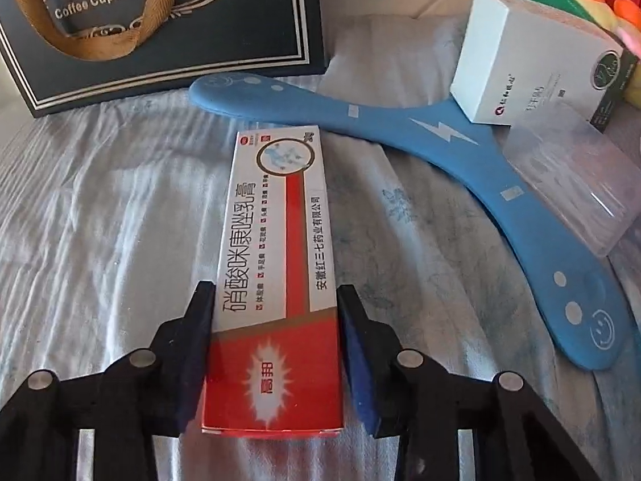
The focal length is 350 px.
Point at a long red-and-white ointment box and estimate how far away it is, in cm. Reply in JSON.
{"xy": [280, 217], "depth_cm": 12.3}
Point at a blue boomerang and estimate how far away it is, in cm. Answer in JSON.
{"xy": [445, 138], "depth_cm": 16.2}
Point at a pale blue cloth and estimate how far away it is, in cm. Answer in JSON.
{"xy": [46, 246], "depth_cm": 16.0}
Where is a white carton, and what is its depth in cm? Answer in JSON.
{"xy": [530, 75], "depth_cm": 14.4}
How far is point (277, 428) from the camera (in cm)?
7.6
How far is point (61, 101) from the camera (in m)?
0.256
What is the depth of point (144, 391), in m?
0.065
